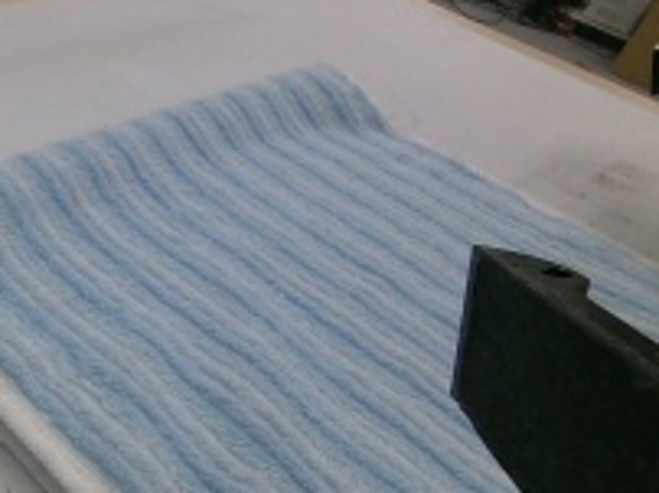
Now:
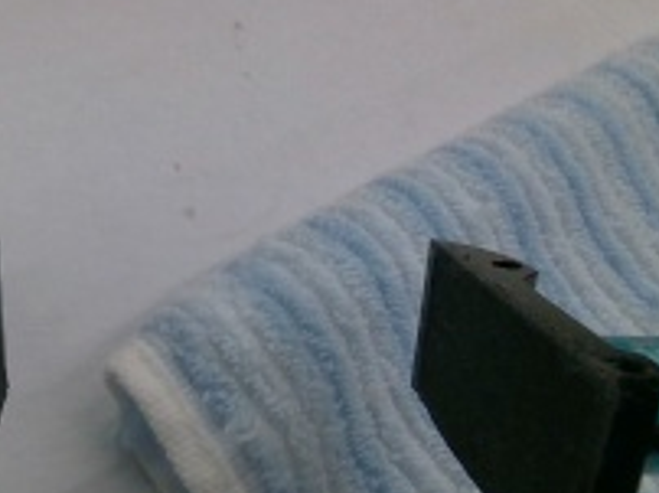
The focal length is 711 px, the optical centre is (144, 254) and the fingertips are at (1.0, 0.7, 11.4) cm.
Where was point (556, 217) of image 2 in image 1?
[118, 174]
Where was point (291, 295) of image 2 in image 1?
out of view
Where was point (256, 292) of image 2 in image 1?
out of view
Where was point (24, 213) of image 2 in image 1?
out of view
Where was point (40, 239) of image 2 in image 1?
out of view
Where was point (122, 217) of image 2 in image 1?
out of view
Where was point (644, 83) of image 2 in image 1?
[178, 117]
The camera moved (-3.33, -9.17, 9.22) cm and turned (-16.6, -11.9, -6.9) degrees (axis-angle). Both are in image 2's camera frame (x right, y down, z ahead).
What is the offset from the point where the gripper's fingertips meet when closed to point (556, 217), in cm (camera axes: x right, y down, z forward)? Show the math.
Match in image 1: (118, 174)
Lens distortion: small
Without the rotation = (118, 174) rotated by (16.6, 11.9, 6.9) degrees = (296, -45)
Disparity in y = -45 − 217 = -262 px
Pixels from centre = -45 − 254 = -299 px
Depth = (focal length × move down − pixels from centre × move ahead) ÷ disparity = (711 × (-9.17) − (-299) × 9.22) ÷ (-262) = (-6519.87 − (-2756.78)) ÷ (-262) = -3763.09 ÷ (-262) = 14.4 cm
Right of the camera = (x − centre x) × depth ÷ focal length = (556 − 144) × 14.4 ÷ 711 = 8.3 cm
Down from the camera = (y − centre y) × depth ÷ focal length = (217 − 254) × 14.4 ÷ 711 = -0.7 cm
From the fingertips = (right, down, depth) − fingertips = (8.3, -0.7, 14.4) − (1.0, 0.7, 11.4) = (7.3, -1.4, 3.0) cm
Between the fingers? no
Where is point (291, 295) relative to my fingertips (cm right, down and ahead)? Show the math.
Match in image 1: out of view, so can't triangulate
Depth ≈ 12.2 cm
Right of the camera = (x − centre x) × depth ÷ focal length = (291 − 144) × 12.2 ÷ 711 = 2.5 cm
Down from the camera = (y − centre y) × depth ÷ focal length = (295 − 254) × 12.2 ÷ 711 = 0.7 cm
From the fingertips = (right, down, depth) − fingertips = (2.5, 0.7, 12.2) − (1.0, 0.7, 11.4) = (1.5, 0.0, 0.8) cm
Between the fingers? maybe
